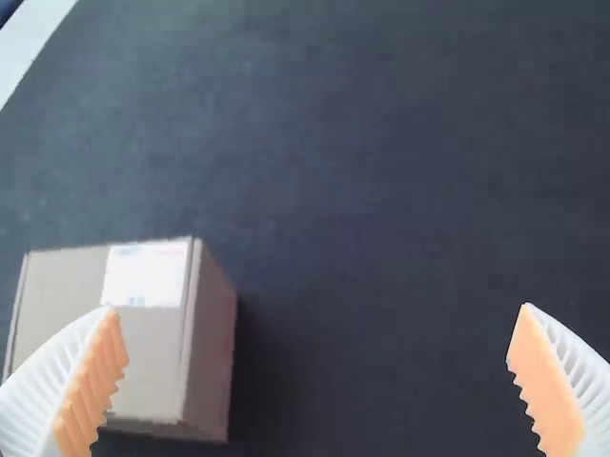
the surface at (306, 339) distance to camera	41.9 centimetres
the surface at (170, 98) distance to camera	58.7 centimetres
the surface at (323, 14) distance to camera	61.7 centimetres
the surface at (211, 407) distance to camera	35.7 centimetres
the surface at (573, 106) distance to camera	48.6 centimetres
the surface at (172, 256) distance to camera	36.3 centimetres
